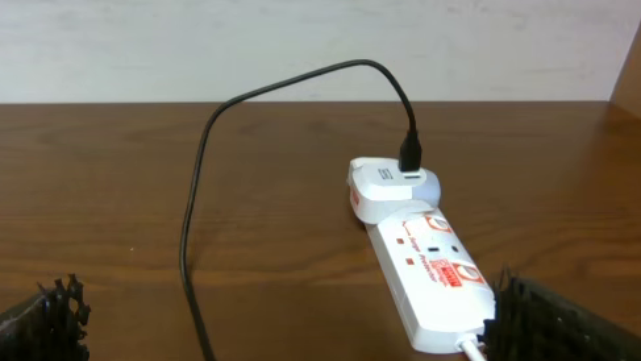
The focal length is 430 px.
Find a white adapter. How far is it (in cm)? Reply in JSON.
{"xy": [444, 299], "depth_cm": 27.9}
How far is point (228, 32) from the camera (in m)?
0.57
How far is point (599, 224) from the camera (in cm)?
39.2
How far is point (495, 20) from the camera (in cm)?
58.7
